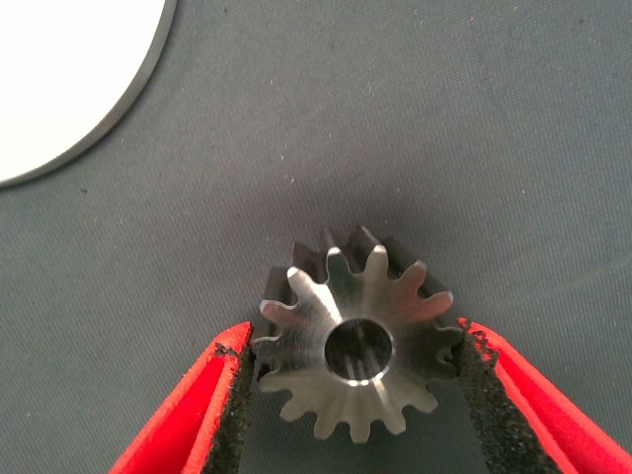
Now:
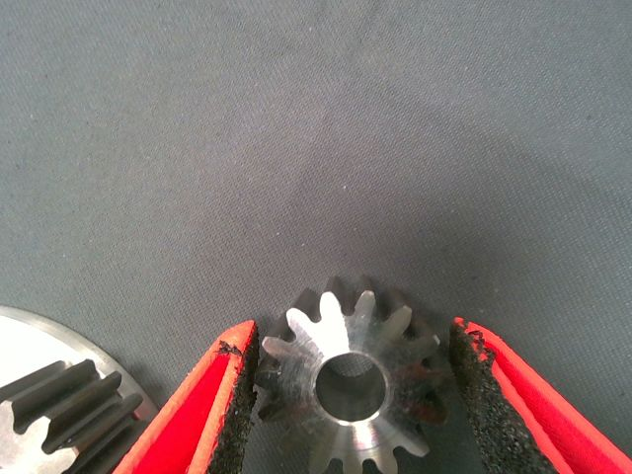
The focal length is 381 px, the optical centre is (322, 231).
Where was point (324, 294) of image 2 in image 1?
moved
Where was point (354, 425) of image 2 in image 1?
moved
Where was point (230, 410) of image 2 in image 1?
on the gripper
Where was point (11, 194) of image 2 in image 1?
out of view
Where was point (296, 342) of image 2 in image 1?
moved
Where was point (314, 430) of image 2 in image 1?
moved
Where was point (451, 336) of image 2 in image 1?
on the gripper
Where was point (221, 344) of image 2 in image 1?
on the gripper
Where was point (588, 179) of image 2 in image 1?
out of view
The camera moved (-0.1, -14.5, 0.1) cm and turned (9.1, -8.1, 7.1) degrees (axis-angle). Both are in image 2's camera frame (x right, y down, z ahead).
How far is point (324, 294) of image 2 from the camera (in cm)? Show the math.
Same point in image 1: it moved, so can't triangulate
Depth by eye ≈ 8.1 cm
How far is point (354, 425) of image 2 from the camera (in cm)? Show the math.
Same point in image 1: it moved, so can't triangulate
Depth by eye ≈ 8.0 cm
